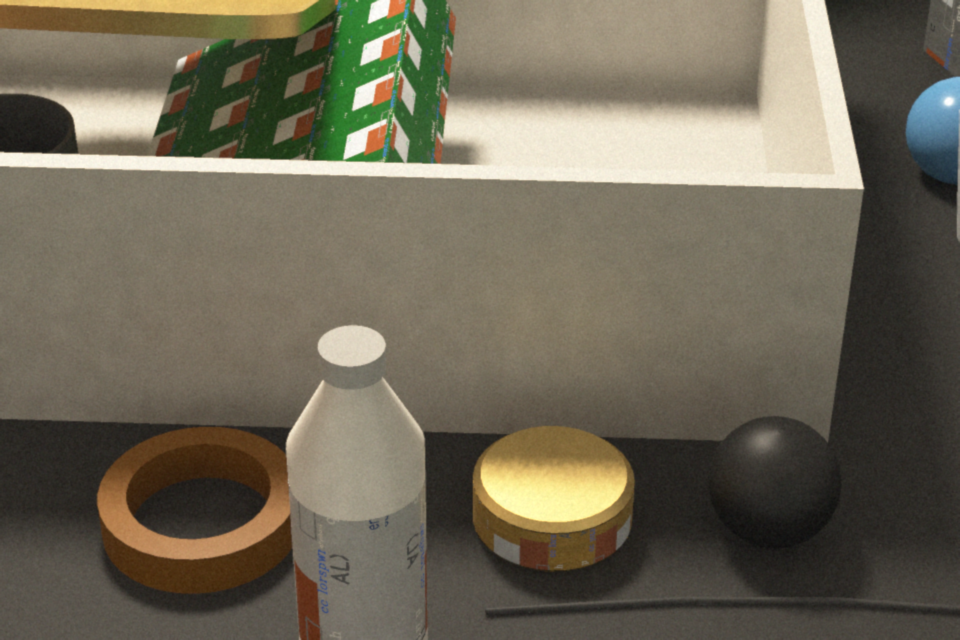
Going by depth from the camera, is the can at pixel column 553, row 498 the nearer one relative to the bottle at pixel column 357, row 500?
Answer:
Nope.
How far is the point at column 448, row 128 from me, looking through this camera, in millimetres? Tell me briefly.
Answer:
1397 mm or so.
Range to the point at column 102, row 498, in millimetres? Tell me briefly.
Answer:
Around 1052 mm.
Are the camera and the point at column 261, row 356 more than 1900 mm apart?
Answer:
Nope.
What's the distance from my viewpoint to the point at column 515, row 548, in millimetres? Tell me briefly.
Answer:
Somewhere near 1036 mm.
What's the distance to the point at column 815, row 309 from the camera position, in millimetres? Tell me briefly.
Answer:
1074 mm.
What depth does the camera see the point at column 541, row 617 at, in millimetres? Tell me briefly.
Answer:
1017 mm or so.
